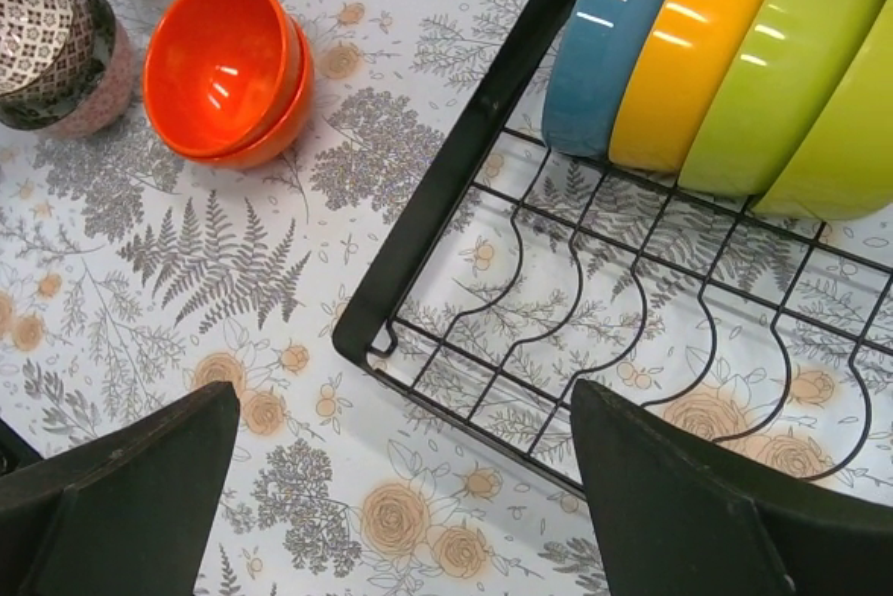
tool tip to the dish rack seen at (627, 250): 8 inches
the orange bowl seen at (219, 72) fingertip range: 13 inches
